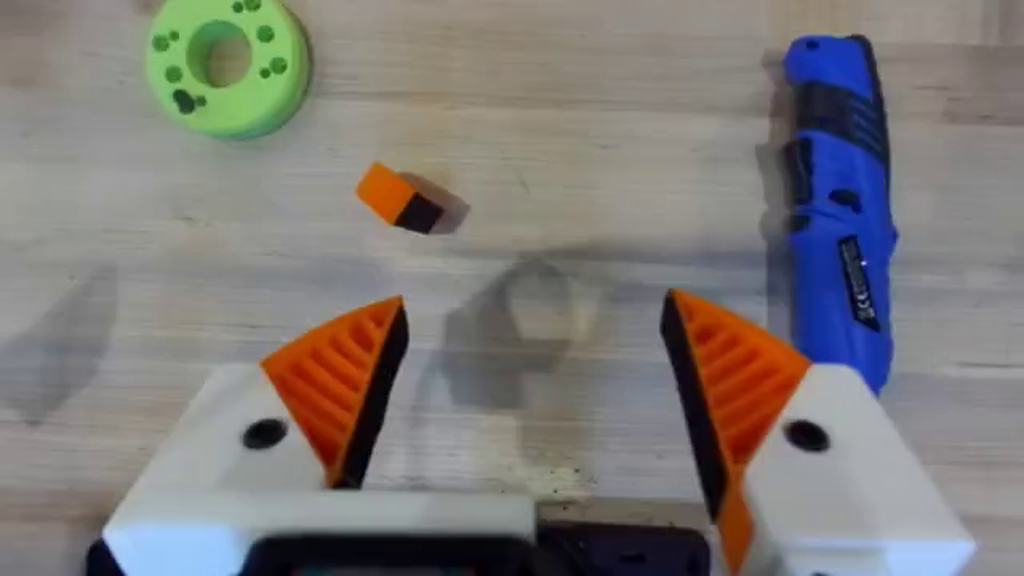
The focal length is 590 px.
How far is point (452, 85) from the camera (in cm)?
34.7
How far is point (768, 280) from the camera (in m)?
0.345
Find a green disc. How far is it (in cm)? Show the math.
Pixel: (240, 111)
Edges: (148, 69), (308, 69)
Span in pixels = 308 - 148 = 160 px
Actual span ≈ 8.9 cm
Depth = focal length × actual span / span in pixels = 590 × 8.9 / 160 = 32.8 cm
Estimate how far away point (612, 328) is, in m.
0.347
